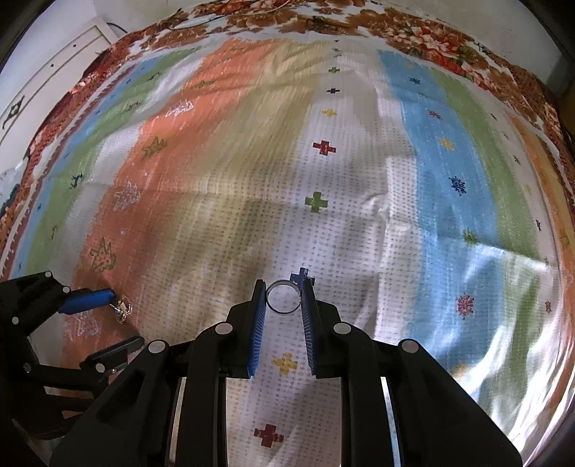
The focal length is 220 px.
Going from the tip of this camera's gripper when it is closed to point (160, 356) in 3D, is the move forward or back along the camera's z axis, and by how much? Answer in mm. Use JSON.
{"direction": "back", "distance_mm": 71}

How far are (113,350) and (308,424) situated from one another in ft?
0.46

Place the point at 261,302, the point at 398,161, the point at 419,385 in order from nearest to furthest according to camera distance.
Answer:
the point at 419,385 < the point at 261,302 < the point at 398,161

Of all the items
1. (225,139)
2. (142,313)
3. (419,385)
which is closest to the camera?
(419,385)

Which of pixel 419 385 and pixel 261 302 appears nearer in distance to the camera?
pixel 419 385

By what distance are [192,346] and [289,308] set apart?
0.08 m

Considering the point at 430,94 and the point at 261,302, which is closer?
the point at 261,302

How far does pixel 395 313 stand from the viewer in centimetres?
13.1

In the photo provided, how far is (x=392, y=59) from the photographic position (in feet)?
0.91

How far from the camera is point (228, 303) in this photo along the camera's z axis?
0.14 meters

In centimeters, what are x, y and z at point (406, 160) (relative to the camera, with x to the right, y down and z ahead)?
(10.7, -6.7, 17.0)

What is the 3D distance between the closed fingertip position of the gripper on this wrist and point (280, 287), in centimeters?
1.4

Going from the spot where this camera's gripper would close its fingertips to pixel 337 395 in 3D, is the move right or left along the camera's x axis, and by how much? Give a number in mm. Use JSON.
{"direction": "right", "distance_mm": 32}

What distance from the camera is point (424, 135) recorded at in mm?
189

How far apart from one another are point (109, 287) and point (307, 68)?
0.36m

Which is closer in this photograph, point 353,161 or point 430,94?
point 353,161

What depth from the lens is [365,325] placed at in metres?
0.13

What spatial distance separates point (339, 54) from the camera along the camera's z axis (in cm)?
27.3

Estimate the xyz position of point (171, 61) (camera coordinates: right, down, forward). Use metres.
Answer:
(-0.247, -0.371, 0.312)

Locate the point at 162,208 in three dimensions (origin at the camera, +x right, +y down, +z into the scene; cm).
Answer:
(-10.9, -2.3, 17.2)

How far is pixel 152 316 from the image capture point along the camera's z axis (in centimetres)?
13.6

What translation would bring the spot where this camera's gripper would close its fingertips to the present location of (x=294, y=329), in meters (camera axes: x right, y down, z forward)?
(0.003, 0.023, 0.002)

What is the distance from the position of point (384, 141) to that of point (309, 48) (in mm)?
268

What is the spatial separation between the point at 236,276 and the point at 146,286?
78 millimetres

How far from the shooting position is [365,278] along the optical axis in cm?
14.1

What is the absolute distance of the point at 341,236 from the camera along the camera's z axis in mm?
152

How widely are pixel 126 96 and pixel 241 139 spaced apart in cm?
33.2
